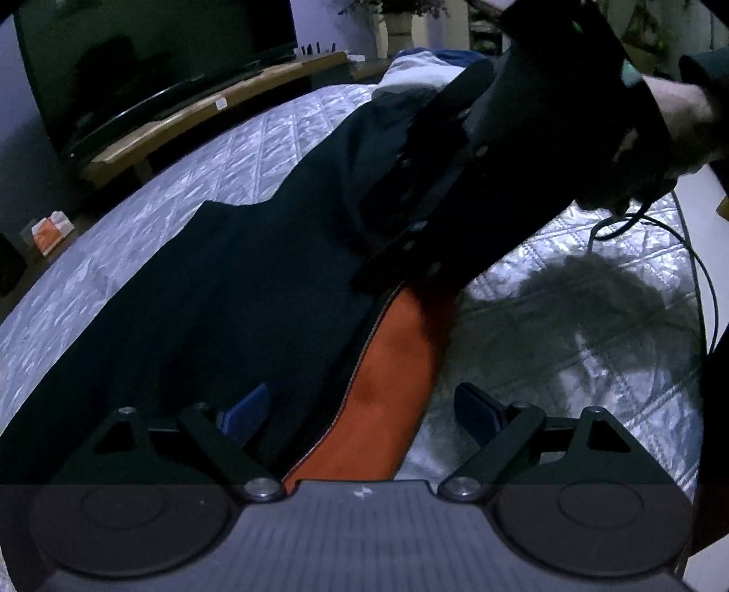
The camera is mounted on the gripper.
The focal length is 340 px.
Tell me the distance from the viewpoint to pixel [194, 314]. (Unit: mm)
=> 180 mm
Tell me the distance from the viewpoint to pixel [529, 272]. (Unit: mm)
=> 177 mm
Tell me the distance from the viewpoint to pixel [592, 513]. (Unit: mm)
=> 45 mm
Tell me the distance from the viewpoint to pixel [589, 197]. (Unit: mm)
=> 104 mm
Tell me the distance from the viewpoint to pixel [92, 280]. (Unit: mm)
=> 241 mm
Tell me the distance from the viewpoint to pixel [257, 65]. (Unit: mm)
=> 963 mm
